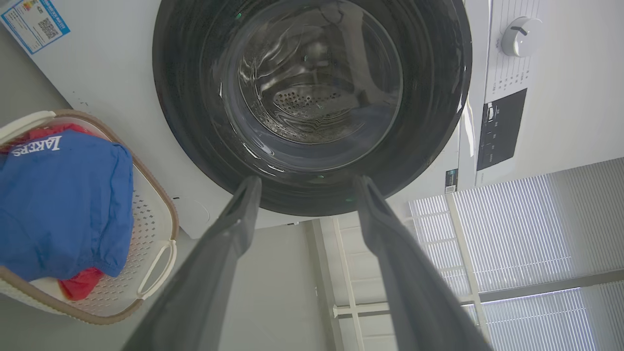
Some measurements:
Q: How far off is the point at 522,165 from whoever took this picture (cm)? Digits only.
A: 52.5
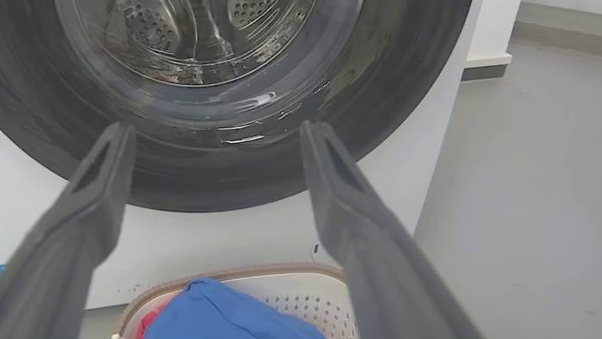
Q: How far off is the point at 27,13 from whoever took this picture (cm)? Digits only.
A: 33.6
